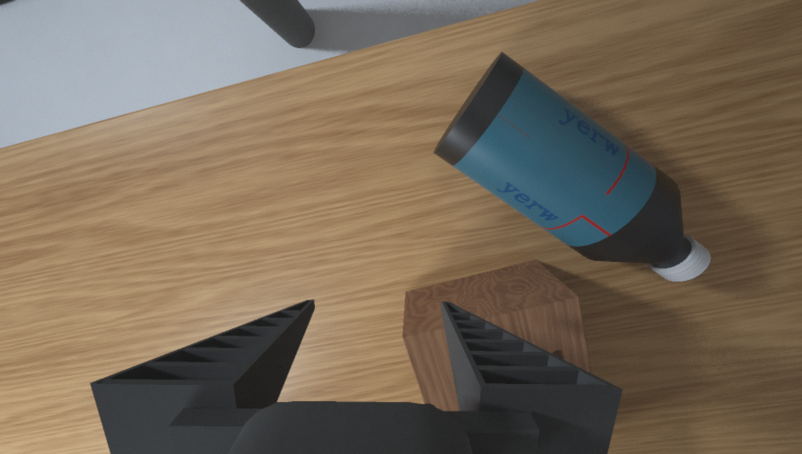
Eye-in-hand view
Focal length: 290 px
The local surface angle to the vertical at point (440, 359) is 90°.
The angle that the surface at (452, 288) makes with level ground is 90°.
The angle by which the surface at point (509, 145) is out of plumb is 73°.
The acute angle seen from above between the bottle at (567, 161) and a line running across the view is 33°.
